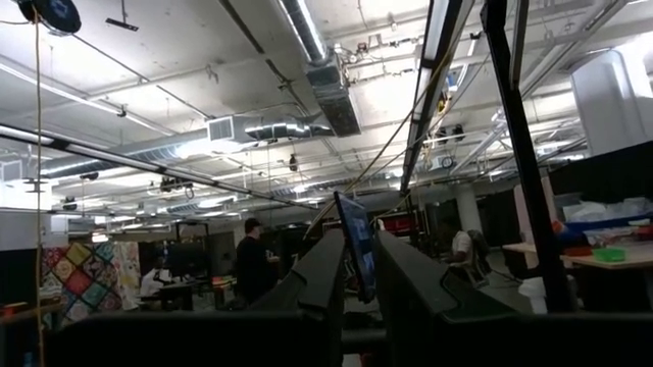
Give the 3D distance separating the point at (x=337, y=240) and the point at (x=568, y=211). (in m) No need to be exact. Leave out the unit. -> 3.1
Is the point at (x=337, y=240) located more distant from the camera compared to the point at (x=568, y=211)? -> no
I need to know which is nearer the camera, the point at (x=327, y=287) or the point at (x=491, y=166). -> point at (x=327, y=287)
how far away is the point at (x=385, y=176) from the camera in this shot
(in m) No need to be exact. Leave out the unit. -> 5.4
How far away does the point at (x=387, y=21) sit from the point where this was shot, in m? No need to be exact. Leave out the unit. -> 2.8
